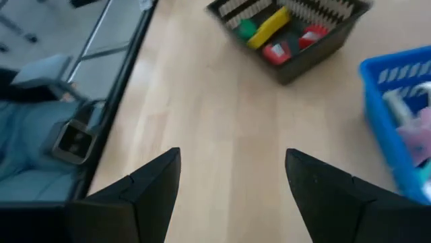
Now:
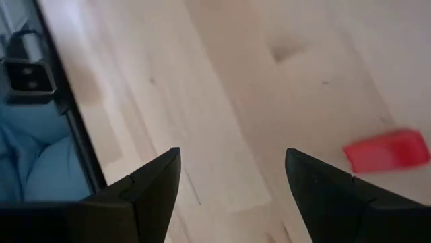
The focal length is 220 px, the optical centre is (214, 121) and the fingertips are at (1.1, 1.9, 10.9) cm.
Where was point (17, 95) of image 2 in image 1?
[55, 154]
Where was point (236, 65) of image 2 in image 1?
out of view
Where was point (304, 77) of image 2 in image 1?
out of view
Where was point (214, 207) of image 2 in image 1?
out of view
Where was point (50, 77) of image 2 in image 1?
[90, 147]
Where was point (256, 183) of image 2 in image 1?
out of view
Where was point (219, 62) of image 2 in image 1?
out of view
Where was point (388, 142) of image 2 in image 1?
out of view
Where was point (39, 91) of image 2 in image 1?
[74, 155]
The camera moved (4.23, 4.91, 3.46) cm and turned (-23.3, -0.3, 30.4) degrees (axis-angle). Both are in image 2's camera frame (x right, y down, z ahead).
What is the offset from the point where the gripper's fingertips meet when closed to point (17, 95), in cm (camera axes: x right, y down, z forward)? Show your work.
Match in image 1: (55, 154)
Lens distortion: small
Corrected for the turn = (55, 154) rotated by (23.3, 0.3, -30.4) degrees = (79, 141)
Parallax in x = 79 - 17 = 62 px
Pixels from centre = 79 - 214 = -135 px
Depth = (focal length * move right - pixels from centre * move ahead) / parallax = (220 * 4.23 - (-135) * 3.46) / 62 = (930.6 - (-467.1)) / 62 = 1397.7 / 62 = 22.5 cm
Right of the camera ≈ -20.5 cm
Down from the camera ≈ -2.7 cm
From the fingertips = (right, down, depth) - fingertips = (-20.5, -2.7, 22.5) - (1.1, 1.9, 10.9) = (-21.6, -4.6, 11.6) cm
Would the fingertips close on that exact spot? no
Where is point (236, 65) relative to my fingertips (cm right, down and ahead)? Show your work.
Match in image 1: out of view, so can't triangulate
Depth ≈ 17.0 cm
Right of the camera = (x - centre x) * depth / focal length = (236 - 214) * 17.0 / 220 = 1.7 cm
Down from the camera = (y - centre y) * depth / focal length = (65 - 121) * 17.0 / 220 = -4.3 cm
From the fingertips = (right, down, depth) - fingertips = (1.7, -4.3, 17.0) - (1.1, 1.9, 10.9) = (0.6, -6.2, 6.1) cm
Would the fingertips close on that exact spot? no
